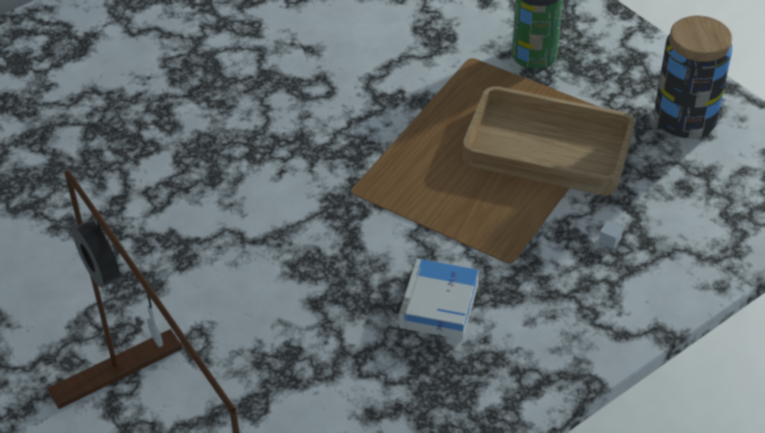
In camera coordinates, the box at (438, 299) has a depth of 5.6 ft.
The image puts the spot at (428, 308) at a depth of 5.5 ft.
The depth gap between the spot at (398, 205) and the farther spot at (699, 409) is 2.2 ft.
In camera coordinates, the block at (611, 234) has a depth of 5.8 ft.
